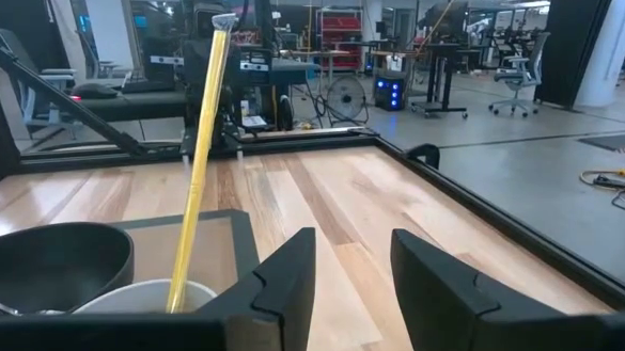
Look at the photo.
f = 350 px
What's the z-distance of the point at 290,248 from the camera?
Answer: About 3.5 in.
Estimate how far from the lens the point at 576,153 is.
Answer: About 140.8 in.
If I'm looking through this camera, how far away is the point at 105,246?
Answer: About 12.9 in.
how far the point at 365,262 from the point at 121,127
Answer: About 36.9 in.
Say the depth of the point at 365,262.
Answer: About 15.5 in.
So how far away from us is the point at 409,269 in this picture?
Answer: About 3.4 in.
